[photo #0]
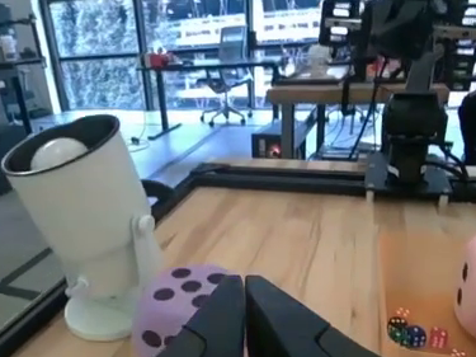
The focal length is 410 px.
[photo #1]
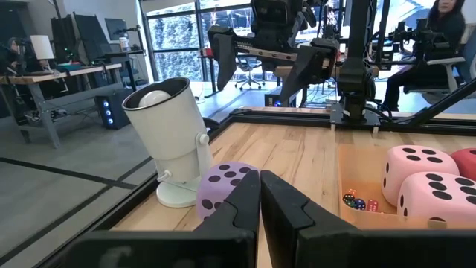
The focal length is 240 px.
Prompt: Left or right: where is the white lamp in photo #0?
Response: Left.

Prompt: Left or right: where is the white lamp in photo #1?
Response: Left.

